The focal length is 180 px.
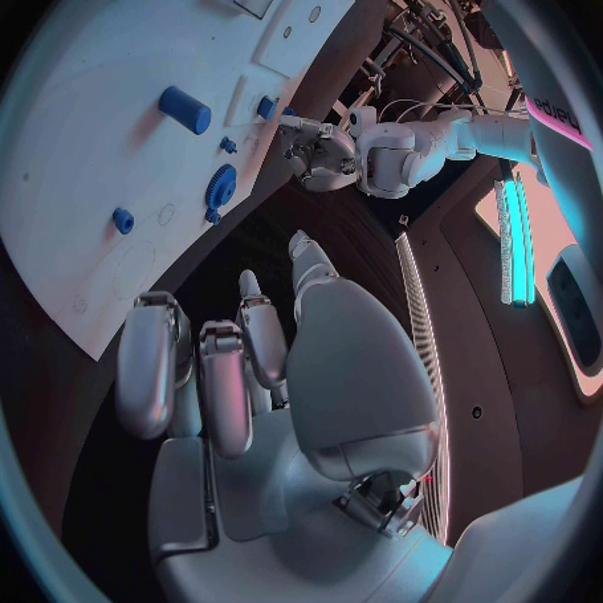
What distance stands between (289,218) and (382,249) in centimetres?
143.2

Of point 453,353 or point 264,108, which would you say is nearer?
point 264,108

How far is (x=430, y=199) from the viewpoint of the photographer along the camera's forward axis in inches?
92.96

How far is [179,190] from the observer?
0.155m

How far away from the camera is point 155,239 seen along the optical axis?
0.158 meters

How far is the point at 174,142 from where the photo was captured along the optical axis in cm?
10.6

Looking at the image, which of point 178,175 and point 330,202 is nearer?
point 178,175

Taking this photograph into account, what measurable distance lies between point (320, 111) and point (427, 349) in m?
1.678

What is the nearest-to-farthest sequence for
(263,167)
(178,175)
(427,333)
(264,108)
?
(178,175), (264,108), (263,167), (427,333)

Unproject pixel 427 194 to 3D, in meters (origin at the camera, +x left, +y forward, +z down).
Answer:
(-2.094, 2.339, -1.435)

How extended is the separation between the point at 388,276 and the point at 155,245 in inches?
84.19

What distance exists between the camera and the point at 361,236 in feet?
6.334

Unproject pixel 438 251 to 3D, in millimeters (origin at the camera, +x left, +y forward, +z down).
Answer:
(-1742, 1859, -518)

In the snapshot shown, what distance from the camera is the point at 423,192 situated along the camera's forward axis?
234.9 centimetres

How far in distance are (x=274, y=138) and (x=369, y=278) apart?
148.4 cm

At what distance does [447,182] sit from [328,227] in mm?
2545

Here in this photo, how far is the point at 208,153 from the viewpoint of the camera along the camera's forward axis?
0.163 metres

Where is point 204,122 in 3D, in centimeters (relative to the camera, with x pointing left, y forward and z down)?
(5.7, 7.6, -8.5)

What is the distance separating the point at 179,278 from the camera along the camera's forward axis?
29.3 cm

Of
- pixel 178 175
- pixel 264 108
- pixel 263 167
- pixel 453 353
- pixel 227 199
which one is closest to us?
pixel 178 175

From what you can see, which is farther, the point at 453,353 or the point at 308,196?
the point at 308,196

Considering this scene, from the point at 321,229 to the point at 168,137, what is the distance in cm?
147.8

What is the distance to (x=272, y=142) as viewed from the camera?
31.5 centimetres
